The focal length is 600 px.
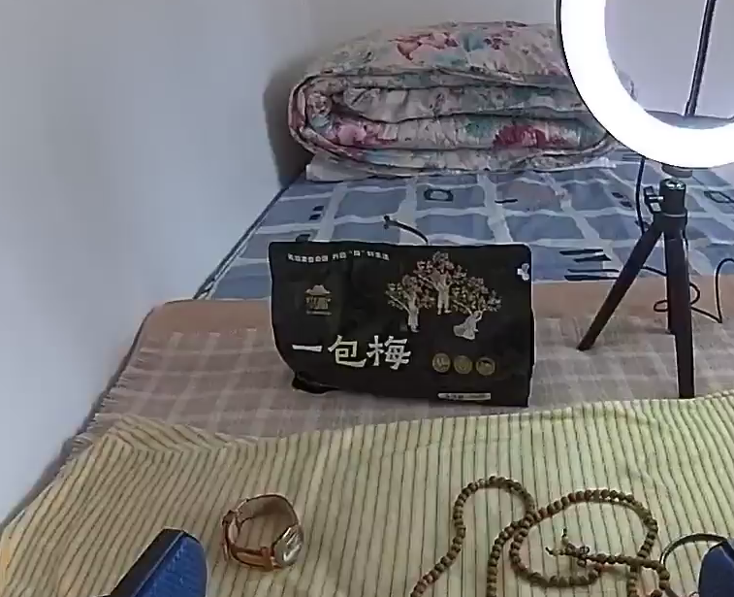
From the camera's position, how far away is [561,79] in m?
1.127

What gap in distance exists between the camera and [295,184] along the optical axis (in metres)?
1.319

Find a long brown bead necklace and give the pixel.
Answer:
[523, 558]

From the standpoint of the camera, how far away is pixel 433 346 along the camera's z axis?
513mm

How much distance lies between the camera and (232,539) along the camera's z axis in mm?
388

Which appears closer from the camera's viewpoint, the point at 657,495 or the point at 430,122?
the point at 657,495

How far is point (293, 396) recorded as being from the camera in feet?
1.847

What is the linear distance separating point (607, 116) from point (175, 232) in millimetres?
597

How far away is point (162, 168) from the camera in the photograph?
2.529ft

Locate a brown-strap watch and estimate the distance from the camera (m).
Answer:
(263, 531), 0.404 m

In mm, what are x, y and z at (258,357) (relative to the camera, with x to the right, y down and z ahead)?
(-117, 62, 635)

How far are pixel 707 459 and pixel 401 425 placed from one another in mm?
258

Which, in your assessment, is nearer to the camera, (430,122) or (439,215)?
(439,215)

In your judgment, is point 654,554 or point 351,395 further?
point 351,395

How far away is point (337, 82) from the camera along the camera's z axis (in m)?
1.188

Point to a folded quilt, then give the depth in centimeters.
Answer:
[445,97], 121.0 centimeters

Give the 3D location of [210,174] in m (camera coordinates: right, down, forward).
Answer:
(-0.257, -0.205, 0.942)

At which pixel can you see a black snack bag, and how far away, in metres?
(401,325), 0.520 metres

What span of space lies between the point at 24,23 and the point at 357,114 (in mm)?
839

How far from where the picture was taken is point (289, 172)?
140.7 cm

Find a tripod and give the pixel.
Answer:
(692,0)

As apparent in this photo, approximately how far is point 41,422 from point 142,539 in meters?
0.177
